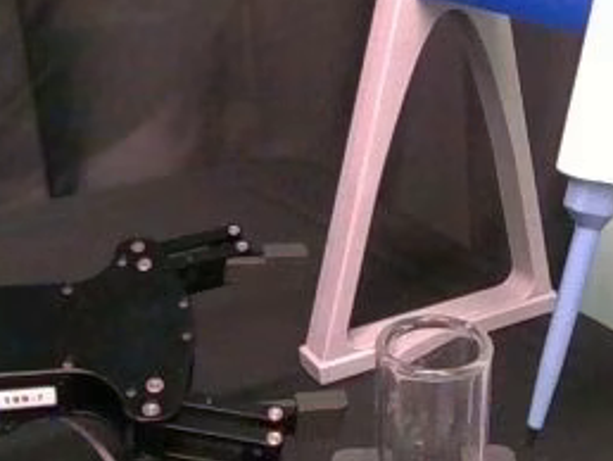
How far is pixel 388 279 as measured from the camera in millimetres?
622

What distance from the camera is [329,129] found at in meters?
0.85

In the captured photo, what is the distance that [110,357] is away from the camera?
1.088 ft

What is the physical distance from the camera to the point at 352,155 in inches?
18.96

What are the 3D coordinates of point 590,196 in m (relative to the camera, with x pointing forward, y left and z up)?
(0.318, -0.098, 0.012)

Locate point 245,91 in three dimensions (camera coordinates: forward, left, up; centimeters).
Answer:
(81.0, 5.2, 12.1)

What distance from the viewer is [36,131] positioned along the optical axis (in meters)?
0.74

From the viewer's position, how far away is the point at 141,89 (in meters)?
0.77

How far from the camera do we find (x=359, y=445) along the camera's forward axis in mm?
463

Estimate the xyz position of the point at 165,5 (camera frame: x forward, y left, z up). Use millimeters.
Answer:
(746, 113, 180)

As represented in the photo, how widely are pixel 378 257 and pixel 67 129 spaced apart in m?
0.28

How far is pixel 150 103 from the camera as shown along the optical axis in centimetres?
78.0

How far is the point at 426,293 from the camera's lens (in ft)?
1.98

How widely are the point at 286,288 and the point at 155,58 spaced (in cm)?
26.2
